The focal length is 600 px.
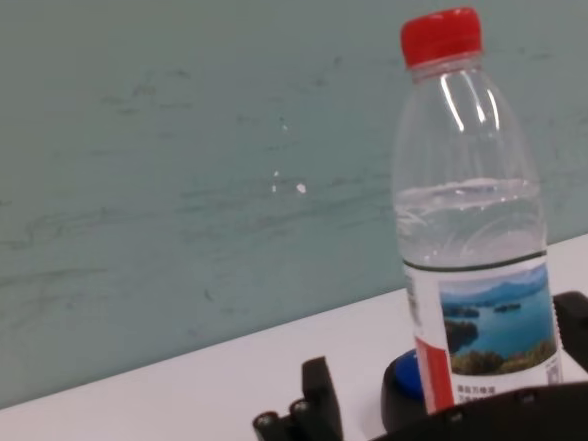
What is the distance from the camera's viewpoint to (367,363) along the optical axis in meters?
0.458

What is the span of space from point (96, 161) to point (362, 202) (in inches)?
9.65

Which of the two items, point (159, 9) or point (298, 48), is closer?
point (159, 9)

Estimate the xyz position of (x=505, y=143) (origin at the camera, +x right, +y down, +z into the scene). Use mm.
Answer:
(85, -31, 242)

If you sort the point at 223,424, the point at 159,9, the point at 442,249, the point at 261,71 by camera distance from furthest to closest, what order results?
the point at 261,71
the point at 159,9
the point at 223,424
the point at 442,249

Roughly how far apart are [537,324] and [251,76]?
14.13 inches

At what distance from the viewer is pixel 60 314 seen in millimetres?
502

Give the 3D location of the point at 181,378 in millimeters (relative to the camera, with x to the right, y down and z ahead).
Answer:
(-91, 128, 489)

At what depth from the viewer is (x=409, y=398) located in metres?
0.334

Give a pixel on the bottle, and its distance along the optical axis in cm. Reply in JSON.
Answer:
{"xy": [470, 213], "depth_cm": 23.8}

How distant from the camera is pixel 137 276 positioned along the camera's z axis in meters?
0.519

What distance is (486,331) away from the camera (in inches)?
9.52

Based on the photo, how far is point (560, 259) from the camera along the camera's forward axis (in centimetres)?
61.9

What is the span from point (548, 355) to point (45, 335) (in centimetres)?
40.1

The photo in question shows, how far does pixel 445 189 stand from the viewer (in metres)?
0.243

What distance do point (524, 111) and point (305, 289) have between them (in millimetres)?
300

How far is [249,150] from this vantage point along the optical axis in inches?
21.17

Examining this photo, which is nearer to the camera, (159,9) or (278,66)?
(159,9)
